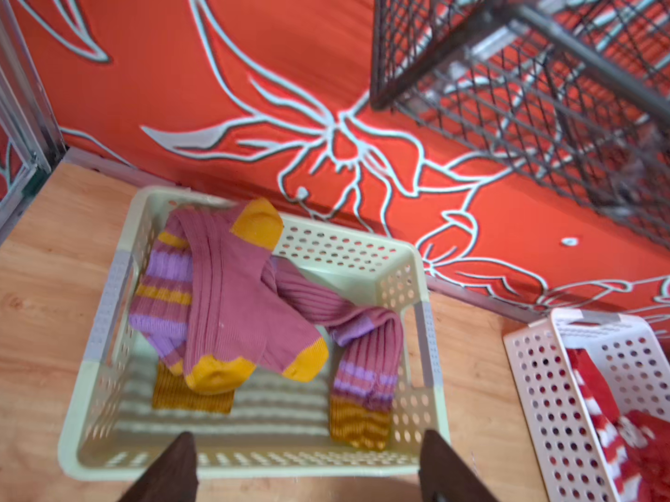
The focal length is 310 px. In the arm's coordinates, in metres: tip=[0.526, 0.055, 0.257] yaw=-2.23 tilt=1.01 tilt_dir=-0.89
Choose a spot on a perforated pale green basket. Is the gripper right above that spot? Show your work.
Perforated pale green basket: pixel (239, 467)
Going straight down, the gripper lands at: (220, 450)
Offset right in the image ≈ 0.006 m
Offset up in the image ≈ -0.009 m
Image right, in the arm's axes = (cos(yaw), sin(yaw)) = (cos(-2.23), sin(-2.23)) = (-0.612, -0.790)
Image up, in the arm's axes = (-sin(yaw), cos(yaw)) = (0.790, -0.612)
Move = offset right × image right + offset up × image up = 0.006 × (-0.612, -0.790) + (-0.009) × (0.790, -0.612) = (-0.011, 0.001) m
Target = tip + move = (0.526, 0.055) + (-0.011, 0.001) = (0.515, 0.056) m
Distance to move = √((-0.011)² + 0.001²) = 0.011 m
Lined up (within 0.02 m)? 0.011 < 0.02, so yes
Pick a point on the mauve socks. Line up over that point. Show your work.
Mauve socks: pixel (235, 299)
Going straight down, the gripper lands at: (220, 450)
Offset right in the image ≈ -0.008 m, ignoring height (the point only appears right of the landing spot because of the viewpoint)
Offset up in the image ≈ 0.109 m
Image right, in the arm's axes = (cos(yaw), sin(yaw)) = (cos(-2.23), sin(-2.23)) = (-0.612, -0.790)
Image up, in the arm's axes = (-sin(yaw), cos(yaw)) = (0.790, -0.612)
Move = offset right × image right + offset up × image up = -0.008 × (-0.612, -0.790) + 0.109 × (0.790, -0.612) = (0.091, -0.060) m
Target = tip + move = (0.526, 0.055) + (0.091, -0.060) = (0.617, -0.005) m
Distance to move = √(0.091² + (-0.060)²) = 0.109 m
Lined up before the move (within 0.02 m)? 0.109 ≥ 0.02, so no
